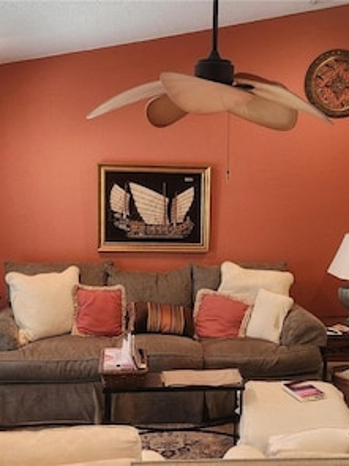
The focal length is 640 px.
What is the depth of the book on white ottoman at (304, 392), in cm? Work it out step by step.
Edges: (282, 384), (324, 397)
True size ≈ 24.2 cm
Size in pixels = sqrt((324 - 282)^2 + (397 - 384)^2) = 44 px
Depth = focal length * true size / size in pixels = 640 * 24.2 / 44 = 352.0 cm
